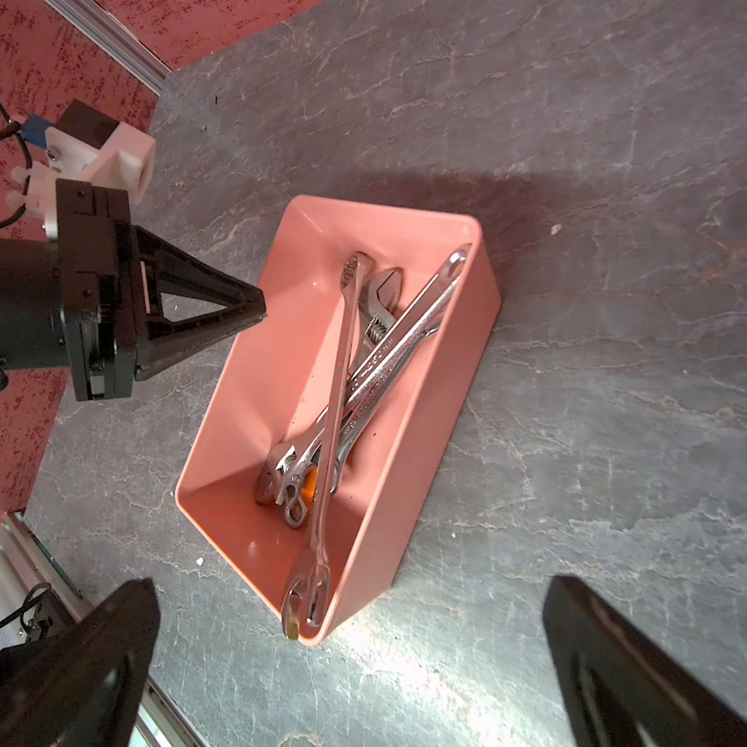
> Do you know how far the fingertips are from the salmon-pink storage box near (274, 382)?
10.4 in
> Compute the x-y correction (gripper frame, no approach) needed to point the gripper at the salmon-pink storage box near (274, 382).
2.4 in to the left, then 3.1 in down
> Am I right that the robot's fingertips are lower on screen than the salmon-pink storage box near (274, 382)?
yes
